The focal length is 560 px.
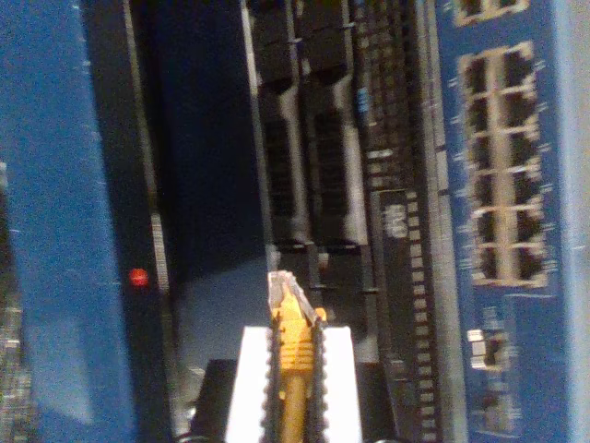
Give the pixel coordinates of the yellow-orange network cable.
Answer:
(293, 354)

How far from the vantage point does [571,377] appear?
0.207m

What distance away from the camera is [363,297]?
241mm

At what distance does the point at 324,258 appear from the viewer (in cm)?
25.0

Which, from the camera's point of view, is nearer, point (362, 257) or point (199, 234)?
point (362, 257)

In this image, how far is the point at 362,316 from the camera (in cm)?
24.2

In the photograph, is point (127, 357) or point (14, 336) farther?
point (127, 357)

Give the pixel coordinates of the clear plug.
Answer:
(281, 289)

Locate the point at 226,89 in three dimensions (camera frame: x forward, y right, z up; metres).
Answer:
(0.290, -0.039, 0.067)

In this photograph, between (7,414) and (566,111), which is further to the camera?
(7,414)

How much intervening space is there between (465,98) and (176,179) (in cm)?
18.0

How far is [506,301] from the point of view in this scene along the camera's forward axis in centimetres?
21.6

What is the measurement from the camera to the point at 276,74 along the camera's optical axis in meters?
0.254

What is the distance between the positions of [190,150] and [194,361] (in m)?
0.131

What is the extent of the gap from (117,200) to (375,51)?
19.2 cm

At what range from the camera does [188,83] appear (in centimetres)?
30.9

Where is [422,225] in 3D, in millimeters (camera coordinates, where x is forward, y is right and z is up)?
(220, 47, -3)

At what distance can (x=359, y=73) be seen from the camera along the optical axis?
0.225 m

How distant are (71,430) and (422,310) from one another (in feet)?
0.800
